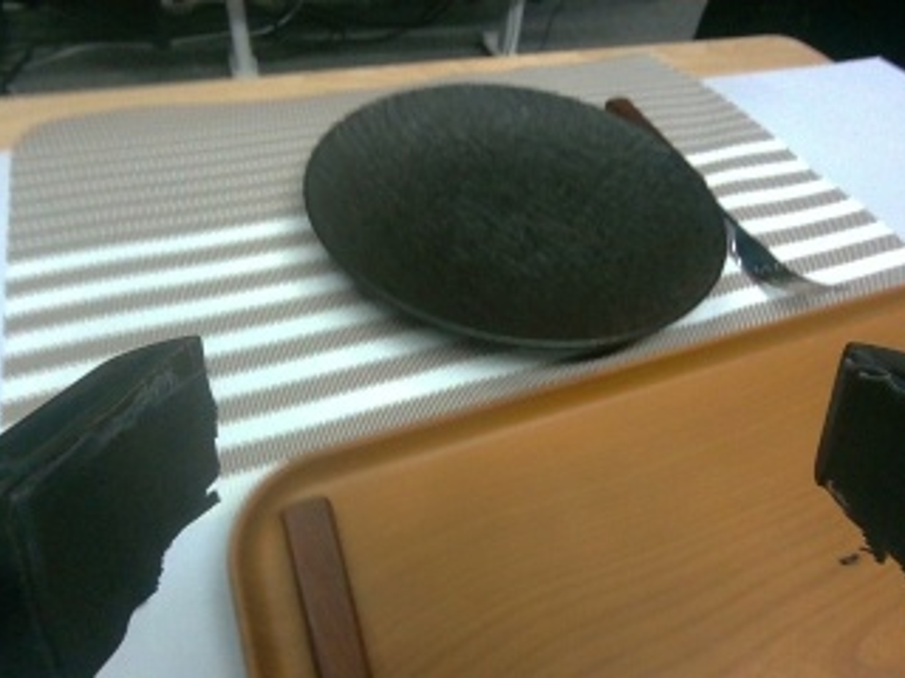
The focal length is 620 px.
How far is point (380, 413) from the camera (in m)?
0.238
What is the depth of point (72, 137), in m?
0.340
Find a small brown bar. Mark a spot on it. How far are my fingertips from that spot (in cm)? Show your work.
Where the fingertips would meet: at (510, 380), depth ~ 11.4 cm
Small brown bar: at (326, 586), depth ~ 18.3 cm
Ahead = object depth - fingertip depth = 18.3 - 11.4 = 6.9 cm
Right of the fingertips ~ -4.9 cm
Down from the fingertips ~ 6.6 cm
Total distance = sqrt(ahead**2 + right**2 + down**2) = sqrt(6.9**2 + (-4.9)**2 + 6.6**2) = 10.7 cm
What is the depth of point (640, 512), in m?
0.219
